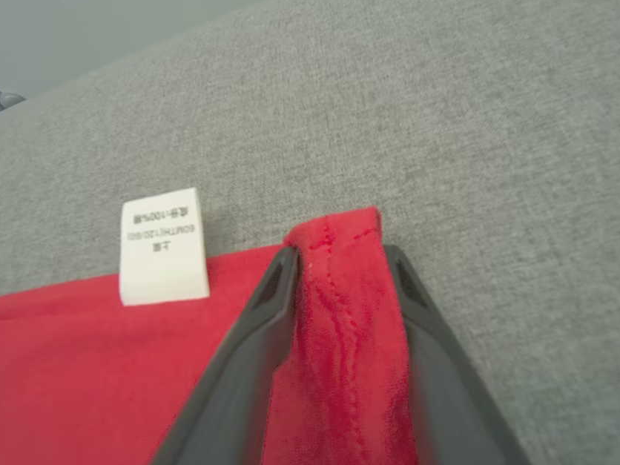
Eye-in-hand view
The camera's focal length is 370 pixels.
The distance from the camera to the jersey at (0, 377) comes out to twelve centimetres.
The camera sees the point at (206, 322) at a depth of eleven centimetres.
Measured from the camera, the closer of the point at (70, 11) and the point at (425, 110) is the point at (425, 110).
